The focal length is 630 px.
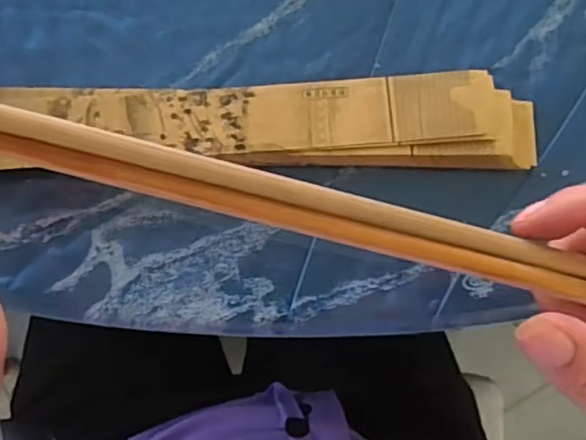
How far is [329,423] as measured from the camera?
0.399m

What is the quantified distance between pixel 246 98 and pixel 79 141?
122mm

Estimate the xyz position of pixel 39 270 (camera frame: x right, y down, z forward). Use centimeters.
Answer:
(-11.8, 2.4, 28.5)

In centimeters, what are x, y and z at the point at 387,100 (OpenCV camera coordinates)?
(4.2, -5.4, 28.6)

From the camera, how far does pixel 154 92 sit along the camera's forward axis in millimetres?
281

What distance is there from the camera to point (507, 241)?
7.95 inches

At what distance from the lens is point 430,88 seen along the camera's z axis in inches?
11.29

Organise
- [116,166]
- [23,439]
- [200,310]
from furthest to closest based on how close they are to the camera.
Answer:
[23,439] → [200,310] → [116,166]

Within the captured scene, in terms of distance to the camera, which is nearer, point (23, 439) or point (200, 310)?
point (200, 310)

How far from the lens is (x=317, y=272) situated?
0.967ft

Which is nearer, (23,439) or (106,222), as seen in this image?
(106,222)

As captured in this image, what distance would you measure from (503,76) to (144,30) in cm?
17.5

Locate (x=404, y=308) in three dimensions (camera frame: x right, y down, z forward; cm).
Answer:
(5.0, 4.0, 29.7)

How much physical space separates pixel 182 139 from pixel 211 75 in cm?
4.2

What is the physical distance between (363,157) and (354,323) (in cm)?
7.7

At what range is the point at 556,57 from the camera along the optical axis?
31.3 cm

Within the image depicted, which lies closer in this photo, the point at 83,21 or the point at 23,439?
the point at 83,21

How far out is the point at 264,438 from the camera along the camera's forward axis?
396 mm

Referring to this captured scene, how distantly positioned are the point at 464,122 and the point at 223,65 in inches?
4.54

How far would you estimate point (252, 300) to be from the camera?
0.292 m

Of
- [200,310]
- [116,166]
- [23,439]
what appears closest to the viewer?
[116,166]

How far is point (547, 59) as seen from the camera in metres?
0.312

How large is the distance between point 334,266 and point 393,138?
0.064 metres
